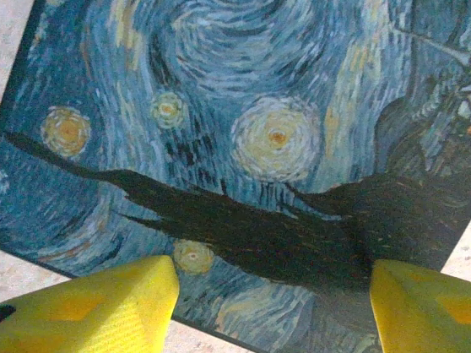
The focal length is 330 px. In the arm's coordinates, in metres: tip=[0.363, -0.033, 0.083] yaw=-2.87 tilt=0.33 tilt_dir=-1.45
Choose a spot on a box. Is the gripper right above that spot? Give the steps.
Box: at (250, 122)
Spot straight below the gripper: (269, 267)
Offset right in the image ~ -0.005 m
Offset up in the image ~ 0.043 m
Image right, in the arm's axes = (cos(yaw), sin(yaw)) = (cos(-2.87), sin(-2.87)) = (-0.963, -0.268)
Image up, in the arm's axes = (-sin(yaw), cos(yaw)) = (0.268, -0.963)
Move = offset right * image right + offset up * image up = -0.005 * (-0.963, -0.268) + 0.043 * (0.268, -0.963) = (0.016, -0.040) m
Target = tip + move = (0.363, -0.033) + (0.016, -0.040) = (0.379, -0.073) m
Length of the move = sqrt(0.016**2 + (-0.040)**2) = 0.043 m
Lined up (within 0.02 m)? 0.043 >= 0.02, so no
